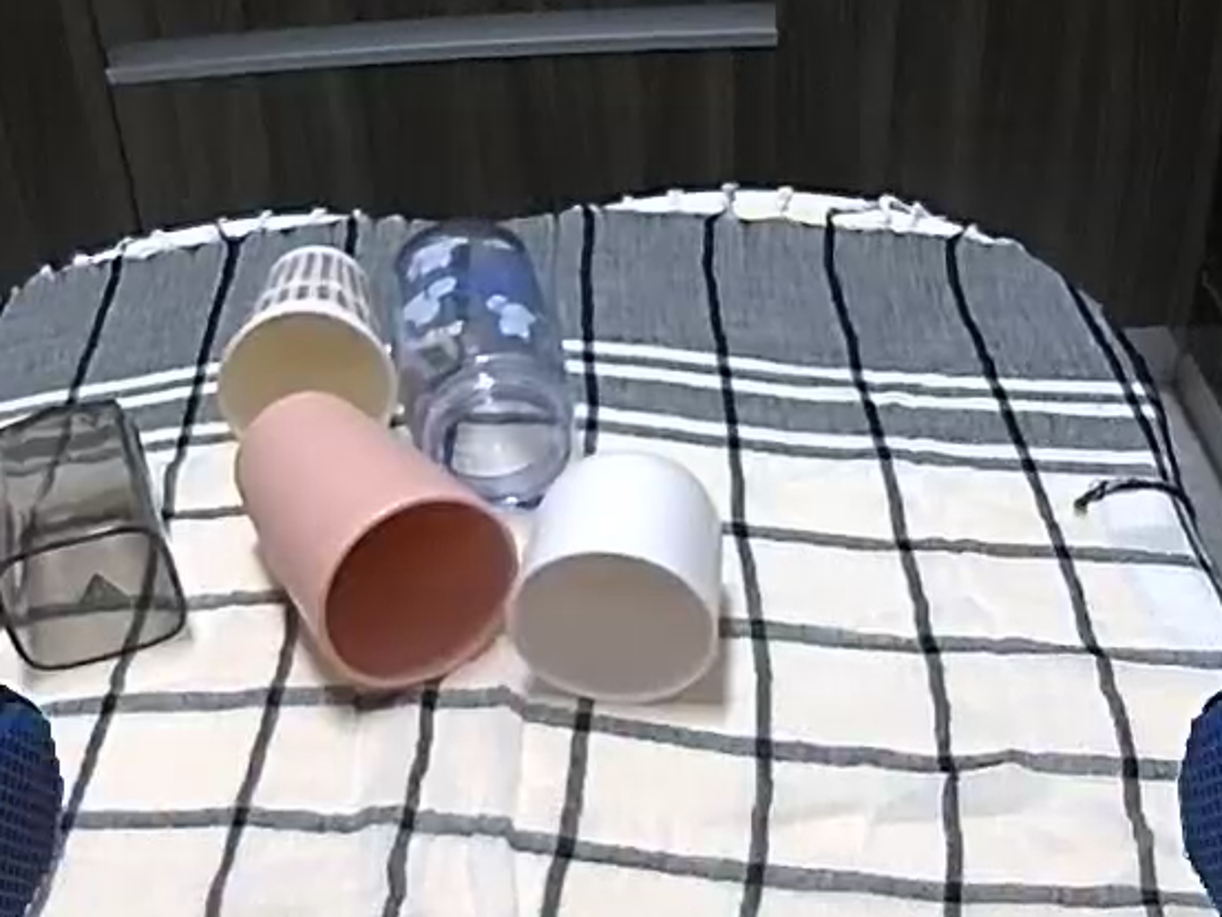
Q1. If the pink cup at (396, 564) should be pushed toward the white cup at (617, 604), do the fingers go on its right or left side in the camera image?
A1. left

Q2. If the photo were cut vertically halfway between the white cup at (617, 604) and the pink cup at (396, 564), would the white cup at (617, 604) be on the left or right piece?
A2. right

